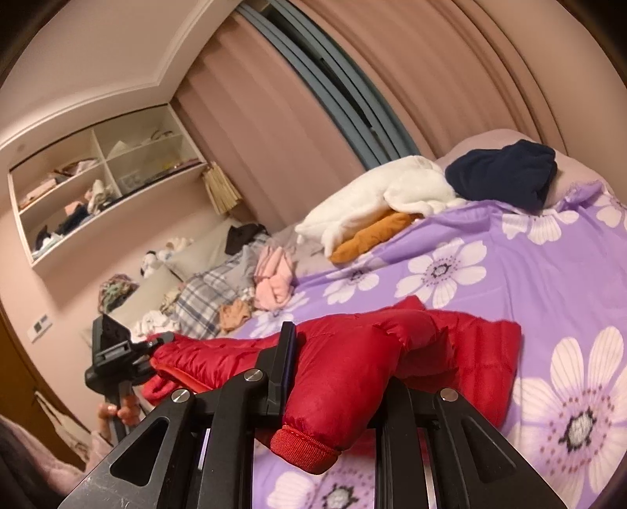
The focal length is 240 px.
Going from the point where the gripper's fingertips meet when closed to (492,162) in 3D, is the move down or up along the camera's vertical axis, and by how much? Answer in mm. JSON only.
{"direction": "up", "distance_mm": 309}

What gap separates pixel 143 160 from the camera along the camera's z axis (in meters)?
1.417

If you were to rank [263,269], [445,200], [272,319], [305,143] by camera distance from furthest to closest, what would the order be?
[305,143] > [263,269] > [272,319] > [445,200]

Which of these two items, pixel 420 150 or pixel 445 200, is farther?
pixel 420 150

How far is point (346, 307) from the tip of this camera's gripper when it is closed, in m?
0.531

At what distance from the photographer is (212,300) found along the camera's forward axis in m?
1.208

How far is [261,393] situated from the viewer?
0.248 ft

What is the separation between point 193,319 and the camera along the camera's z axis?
107.3cm

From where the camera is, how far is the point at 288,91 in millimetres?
1247

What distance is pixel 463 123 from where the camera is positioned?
0.939 metres

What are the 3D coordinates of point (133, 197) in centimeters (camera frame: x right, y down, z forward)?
(-120.2, -48.3, 125.3)

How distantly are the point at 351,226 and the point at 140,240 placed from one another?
1.534 m

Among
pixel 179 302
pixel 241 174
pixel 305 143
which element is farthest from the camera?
pixel 241 174

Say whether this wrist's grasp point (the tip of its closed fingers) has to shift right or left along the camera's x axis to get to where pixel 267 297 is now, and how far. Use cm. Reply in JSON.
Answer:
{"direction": "left", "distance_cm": 17.8}

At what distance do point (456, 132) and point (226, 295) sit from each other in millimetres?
1575

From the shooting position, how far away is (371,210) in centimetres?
71.3

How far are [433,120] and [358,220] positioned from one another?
0.882m

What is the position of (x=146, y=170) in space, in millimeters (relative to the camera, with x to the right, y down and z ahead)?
(-1265, -753, 1415)

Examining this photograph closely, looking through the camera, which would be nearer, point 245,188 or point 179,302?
point 179,302

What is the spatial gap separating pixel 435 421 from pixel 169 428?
8.4 centimetres

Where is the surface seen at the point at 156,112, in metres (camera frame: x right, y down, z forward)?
(-1.415, -1.435, 1.513)

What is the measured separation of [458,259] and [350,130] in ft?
3.672

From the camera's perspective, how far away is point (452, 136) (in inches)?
39.97

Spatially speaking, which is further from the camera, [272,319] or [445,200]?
[272,319]

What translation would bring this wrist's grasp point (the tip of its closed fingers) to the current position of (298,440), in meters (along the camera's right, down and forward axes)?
(-0.005, 0.015, -0.070)

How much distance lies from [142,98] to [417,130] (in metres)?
2.073

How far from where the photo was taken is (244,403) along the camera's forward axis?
66mm
